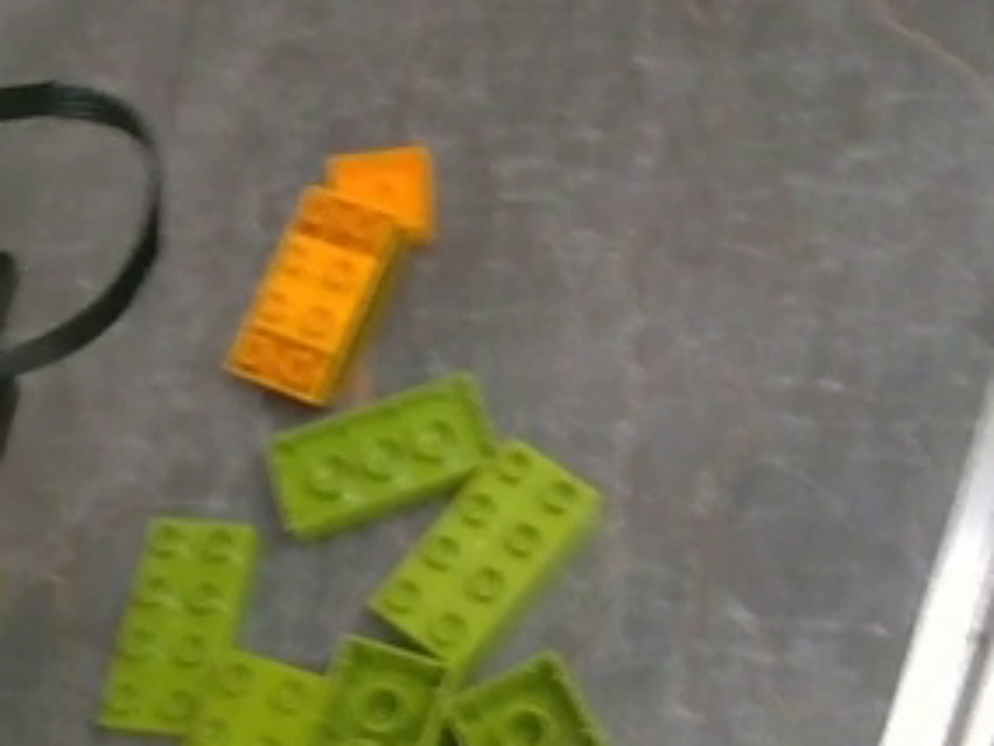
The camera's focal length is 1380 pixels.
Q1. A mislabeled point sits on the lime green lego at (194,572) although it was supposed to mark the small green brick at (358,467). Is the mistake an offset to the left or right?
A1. Left

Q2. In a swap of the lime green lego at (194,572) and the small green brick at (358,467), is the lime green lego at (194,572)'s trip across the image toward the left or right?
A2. Right

